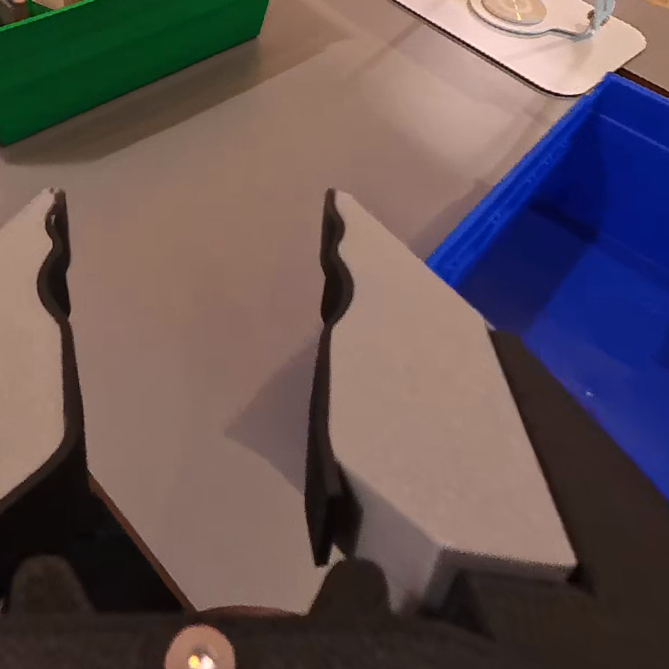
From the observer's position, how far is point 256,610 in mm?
301

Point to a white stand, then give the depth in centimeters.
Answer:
(520, 14), 61.6 centimeters

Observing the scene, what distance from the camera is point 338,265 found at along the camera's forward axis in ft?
0.357

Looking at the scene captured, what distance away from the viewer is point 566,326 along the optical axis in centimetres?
43.5

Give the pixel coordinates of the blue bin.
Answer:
(513, 232)

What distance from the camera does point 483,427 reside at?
0.084 metres

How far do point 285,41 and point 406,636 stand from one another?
56.0 centimetres

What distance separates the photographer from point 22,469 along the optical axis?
6.6 centimetres

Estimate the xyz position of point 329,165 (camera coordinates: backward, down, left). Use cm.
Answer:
(-46.2, -13.3, 0.8)

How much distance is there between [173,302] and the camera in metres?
0.367

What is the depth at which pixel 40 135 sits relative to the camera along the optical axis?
15.94 inches

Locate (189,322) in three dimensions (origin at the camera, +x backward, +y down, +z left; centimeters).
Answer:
(-36.3, -0.9, 9.2)

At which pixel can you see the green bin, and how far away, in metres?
(124, 53), 0.407 metres

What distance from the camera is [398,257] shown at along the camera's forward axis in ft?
0.370
